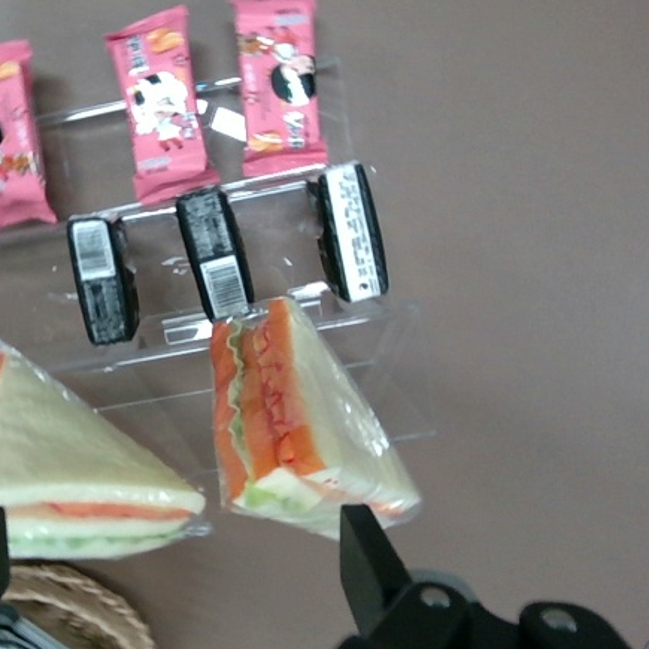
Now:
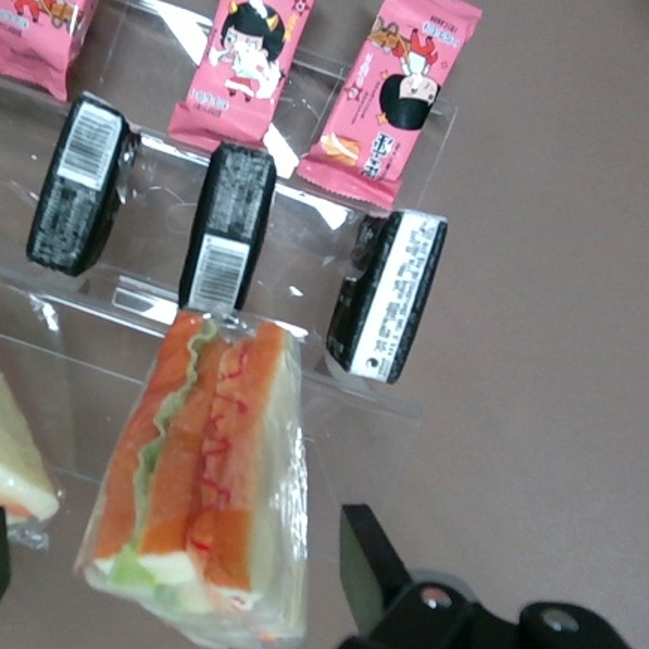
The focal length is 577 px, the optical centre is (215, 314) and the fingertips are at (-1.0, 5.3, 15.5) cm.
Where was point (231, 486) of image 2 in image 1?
[291, 417]
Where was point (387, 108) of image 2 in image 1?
[282, 94]
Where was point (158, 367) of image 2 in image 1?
[216, 370]
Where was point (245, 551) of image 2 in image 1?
[313, 446]
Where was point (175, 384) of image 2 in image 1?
[231, 374]
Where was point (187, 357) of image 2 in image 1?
[230, 353]
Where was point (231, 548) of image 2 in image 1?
[305, 449]
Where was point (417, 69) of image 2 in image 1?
[288, 54]
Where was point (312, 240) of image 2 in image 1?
[280, 221]
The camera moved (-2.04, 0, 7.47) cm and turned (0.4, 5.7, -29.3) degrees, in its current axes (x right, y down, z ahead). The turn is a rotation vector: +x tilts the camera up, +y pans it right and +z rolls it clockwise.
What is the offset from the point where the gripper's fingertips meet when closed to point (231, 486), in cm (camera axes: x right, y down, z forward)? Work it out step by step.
Same point in image 1: (291, 417)
Lens distortion: small
Corrected for the turn = (291, 417) rotated by (-0.4, -5.7, 29.3) degrees = (175, 430)
Parallax in x = 175 - 231 = -56 px
Pixels from centre = 175 - 215 = -40 px
Depth = (focal length · move right - pixels from centre · move ahead) / parallax = (577 · (-2.04) - (-40) · 7.47) / (-56) = (-1177.08 - (-298.8)) / (-56) = -878.28 / (-56) = 15.7 cm
Right of the camera = (x - centre x) · depth / focal length = (231 - 215) · 15.7 / 577 = 0.4 cm
Down from the camera = (y - centre y) · depth / focal length = (486 - 314) · 15.7 / 577 = 4.7 cm
From the fingertips = (right, down, depth) - fingertips = (0.4, 4.7, 15.7) - (-1.0, 5.3, 15.5) = (1.4, -0.6, 0.2) cm
Between the fingers? yes
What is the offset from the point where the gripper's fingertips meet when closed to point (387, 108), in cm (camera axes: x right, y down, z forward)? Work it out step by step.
Same point in image 1: (282, 94)
Lens distortion: small
Corrected for the turn = (282, 94) rotated by (-0.4, -5.7, 29.3) degrees = (323, 147)
Parallax in x = 323 - 387 = -64 px
Pixels from centre = 323 - 215 = 108 px
Depth = (focal length · move right - pixels from centre · move ahead) / parallax = (577 · (-2.04) - 108 · 7.47) / (-64) = (-1177.08 - 806.76) / (-64) = -1983.84 / (-64) = 31.0 cm
Right of the camera = (x - centre x) · depth / focal length = (387 - 215) · 31.0 / 577 = 9.2 cm
Down from the camera = (y - centre y) · depth / focal length = (108 - 314) · 31.0 / 577 = -11.1 cm
From the fingertips = (right, down, depth) - fingertips = (9.2, -11.1, 31.0) - (-1.0, 5.3, 15.5) = (10.2, -16.4, 15.5) cm
Between the fingers? no
